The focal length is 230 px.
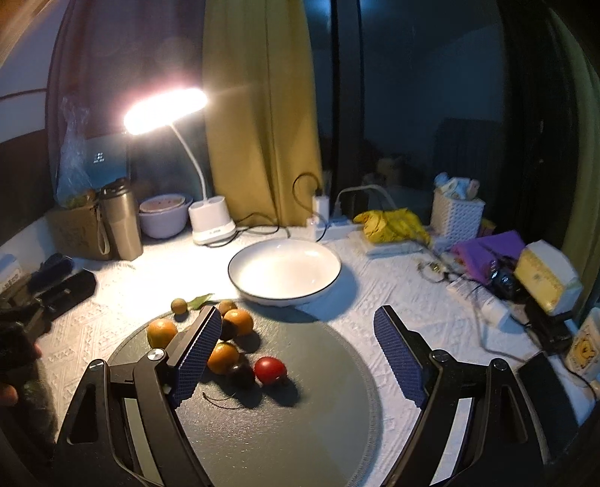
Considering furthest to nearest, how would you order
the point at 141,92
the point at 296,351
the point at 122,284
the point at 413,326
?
1. the point at 141,92
2. the point at 122,284
3. the point at 413,326
4. the point at 296,351

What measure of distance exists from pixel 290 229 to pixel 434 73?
601mm

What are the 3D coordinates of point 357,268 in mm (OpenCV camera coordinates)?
(105, 41, 395)

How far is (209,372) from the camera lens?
0.21 metres

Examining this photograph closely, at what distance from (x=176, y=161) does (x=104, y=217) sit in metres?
0.25

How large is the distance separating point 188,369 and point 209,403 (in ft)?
0.52

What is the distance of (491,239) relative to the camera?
1.191 ft

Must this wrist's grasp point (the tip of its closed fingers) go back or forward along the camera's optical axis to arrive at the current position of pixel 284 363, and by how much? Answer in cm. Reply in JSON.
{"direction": "forward", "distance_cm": 9.9}

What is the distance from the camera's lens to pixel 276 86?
15.28 inches

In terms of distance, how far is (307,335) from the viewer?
0.869 feet

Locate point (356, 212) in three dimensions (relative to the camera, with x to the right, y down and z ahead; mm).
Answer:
(128, -71, 494)

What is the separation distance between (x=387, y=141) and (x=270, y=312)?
0.49m

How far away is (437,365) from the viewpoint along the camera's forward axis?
0.06 metres

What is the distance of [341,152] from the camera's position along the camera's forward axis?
517mm

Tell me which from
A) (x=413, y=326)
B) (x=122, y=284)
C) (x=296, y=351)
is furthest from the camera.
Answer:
(x=122, y=284)

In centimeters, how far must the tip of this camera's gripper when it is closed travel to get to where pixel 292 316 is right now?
17.6

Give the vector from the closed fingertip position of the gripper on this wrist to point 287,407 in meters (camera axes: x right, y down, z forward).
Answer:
(-0.011, 0.117, 0.050)

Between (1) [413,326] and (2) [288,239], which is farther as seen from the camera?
(2) [288,239]

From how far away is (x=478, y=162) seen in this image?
0.55m

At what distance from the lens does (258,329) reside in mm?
273

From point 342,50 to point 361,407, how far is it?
65.3 centimetres

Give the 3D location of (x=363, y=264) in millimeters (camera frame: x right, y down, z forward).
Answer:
(119, 35, 405)

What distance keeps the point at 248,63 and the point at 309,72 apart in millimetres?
122

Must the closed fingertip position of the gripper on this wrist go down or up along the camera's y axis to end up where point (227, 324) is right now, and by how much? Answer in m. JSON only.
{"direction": "down", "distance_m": 0.048}

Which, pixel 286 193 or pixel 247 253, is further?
pixel 286 193

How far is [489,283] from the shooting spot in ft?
0.90
